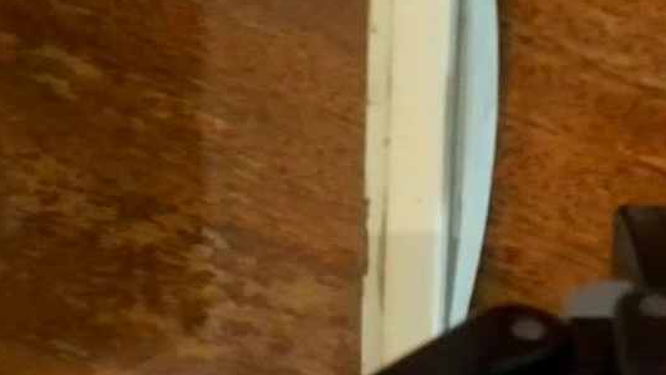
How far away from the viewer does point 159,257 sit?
0.250 meters

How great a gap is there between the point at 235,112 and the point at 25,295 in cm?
8.5

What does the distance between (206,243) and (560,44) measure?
104 mm

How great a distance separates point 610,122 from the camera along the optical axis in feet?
0.653

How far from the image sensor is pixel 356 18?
0.215 metres

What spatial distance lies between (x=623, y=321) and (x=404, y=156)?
6.9 centimetres

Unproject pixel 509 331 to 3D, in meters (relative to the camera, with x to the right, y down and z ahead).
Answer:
(0.023, 0.019, 0.116)

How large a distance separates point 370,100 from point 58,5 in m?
0.103

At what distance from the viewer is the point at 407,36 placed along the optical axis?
17.4 centimetres

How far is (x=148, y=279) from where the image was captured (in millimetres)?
252

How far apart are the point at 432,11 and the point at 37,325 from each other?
0.156m

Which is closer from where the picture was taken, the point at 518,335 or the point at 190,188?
the point at 518,335

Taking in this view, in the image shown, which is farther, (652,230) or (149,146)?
(149,146)

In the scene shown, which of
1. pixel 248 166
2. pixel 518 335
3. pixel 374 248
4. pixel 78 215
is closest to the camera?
pixel 518 335

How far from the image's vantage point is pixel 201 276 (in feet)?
0.807

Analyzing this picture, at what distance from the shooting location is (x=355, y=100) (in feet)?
0.720

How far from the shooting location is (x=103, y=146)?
249mm

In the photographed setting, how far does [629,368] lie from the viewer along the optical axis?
4.03 inches

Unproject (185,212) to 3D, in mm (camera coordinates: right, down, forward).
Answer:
(-37, 6, 244)

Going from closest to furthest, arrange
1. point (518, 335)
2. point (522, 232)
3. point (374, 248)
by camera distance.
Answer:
point (518, 335)
point (374, 248)
point (522, 232)

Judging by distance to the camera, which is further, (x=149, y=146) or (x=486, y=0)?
(x=149, y=146)

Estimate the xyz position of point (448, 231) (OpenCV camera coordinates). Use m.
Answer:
(0.023, 0.009, 0.184)
